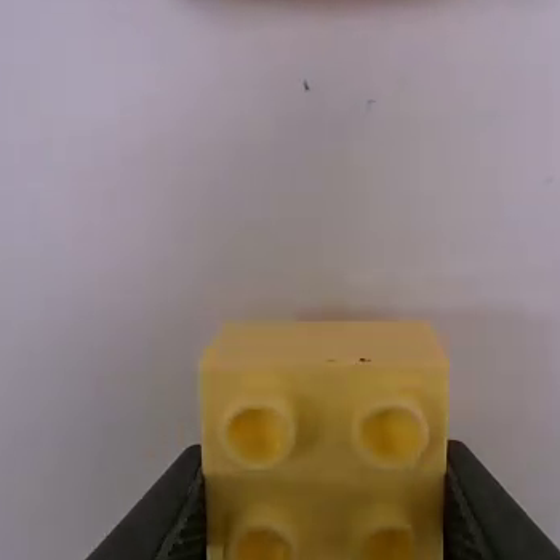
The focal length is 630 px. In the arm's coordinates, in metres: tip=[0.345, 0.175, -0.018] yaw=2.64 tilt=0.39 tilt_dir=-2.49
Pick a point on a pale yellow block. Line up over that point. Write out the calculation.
Pale yellow block: at (325, 501)
Spot straight below the gripper: (328, 480)
Offset right in the picture: about -0.002 m
Offset up in the picture: about 0.004 m
Picture right, in the arm's axes = (cos(yaw), sin(yaw)) = (cos(2.64), sin(2.64)) = (-0.877, 0.481)
Picture up, in the arm's axes = (-sin(yaw), cos(yaw)) = (-0.481, -0.877)
Move = offset right * picture right + offset up * picture up = -0.002 * (-0.877, 0.481) + 0.004 * (-0.481, -0.877) = (0.000, -0.004) m
Goal = tip + move = (0.345, 0.175) + (0.000, -0.004) = (0.345, 0.171) m
Distance to move = sqrt(0.000^2 + (-0.004)^2) = 0.004 m
Lined up to begin with (within 0.02 m)? 0.004 < 0.02, so yes
